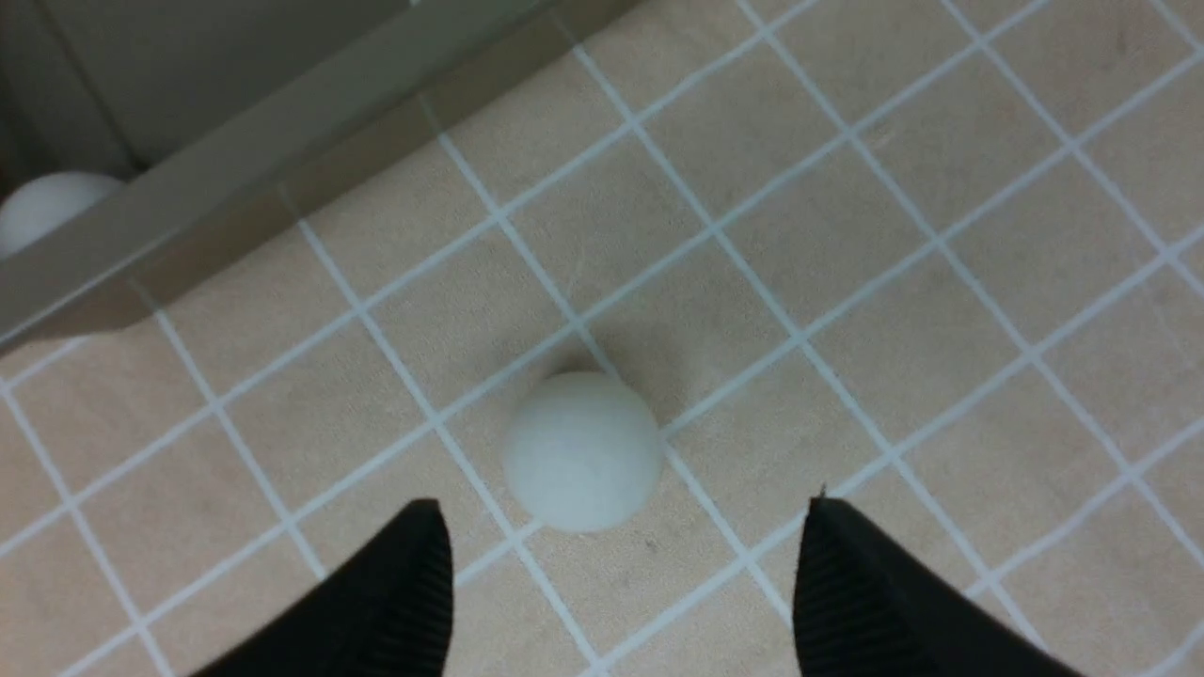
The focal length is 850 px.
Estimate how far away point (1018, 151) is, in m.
0.240
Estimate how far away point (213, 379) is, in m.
0.237
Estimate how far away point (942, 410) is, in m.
0.228
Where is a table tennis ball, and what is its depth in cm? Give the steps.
Position in the image: (583, 459)
Endpoints: (533, 515), (634, 392)
Apparent size = sqrt((634 - 533)**2 + (515 - 392)**2) = 159 px
Real size ~ 3.7 cm
Distance = focal length * real size / apparent size = 850 * 3.7 / 159 = 19.8 cm
